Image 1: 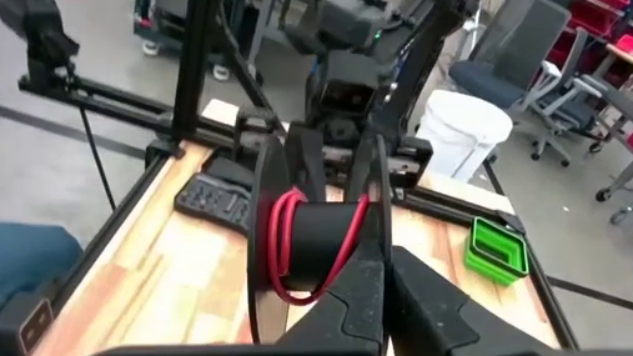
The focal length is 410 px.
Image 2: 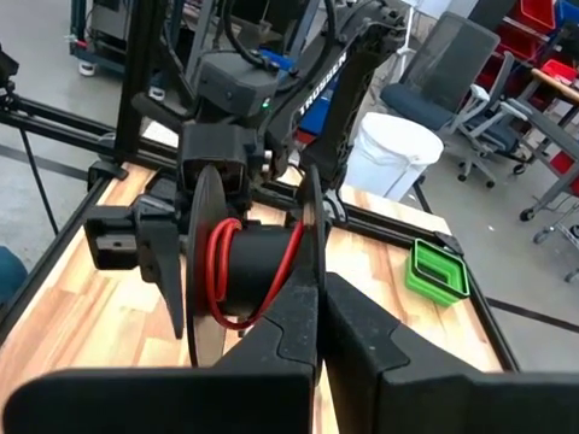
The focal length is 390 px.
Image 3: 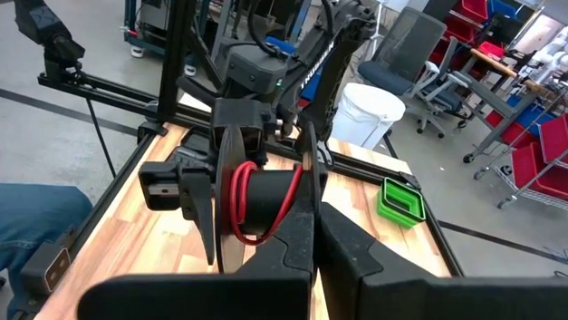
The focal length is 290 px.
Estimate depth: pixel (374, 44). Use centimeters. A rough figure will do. 319 cm
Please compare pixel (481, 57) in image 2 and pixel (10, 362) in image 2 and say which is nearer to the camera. pixel (10, 362) in image 2
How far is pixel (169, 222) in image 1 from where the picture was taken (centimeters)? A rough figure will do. 61 cm
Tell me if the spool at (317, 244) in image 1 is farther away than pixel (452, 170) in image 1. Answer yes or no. no
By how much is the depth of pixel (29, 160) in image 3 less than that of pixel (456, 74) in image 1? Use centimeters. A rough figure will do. 137 cm
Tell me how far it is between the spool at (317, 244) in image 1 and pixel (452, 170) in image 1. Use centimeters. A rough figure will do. 198 cm
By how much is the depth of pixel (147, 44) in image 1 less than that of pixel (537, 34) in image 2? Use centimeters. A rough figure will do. 137 cm
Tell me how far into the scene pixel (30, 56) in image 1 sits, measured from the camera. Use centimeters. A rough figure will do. 71 cm
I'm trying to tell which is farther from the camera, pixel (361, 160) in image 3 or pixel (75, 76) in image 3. pixel (361, 160) in image 3
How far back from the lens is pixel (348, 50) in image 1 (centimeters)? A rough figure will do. 39 cm
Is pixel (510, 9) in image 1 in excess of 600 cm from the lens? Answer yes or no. no
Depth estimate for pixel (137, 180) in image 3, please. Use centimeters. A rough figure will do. 55 cm
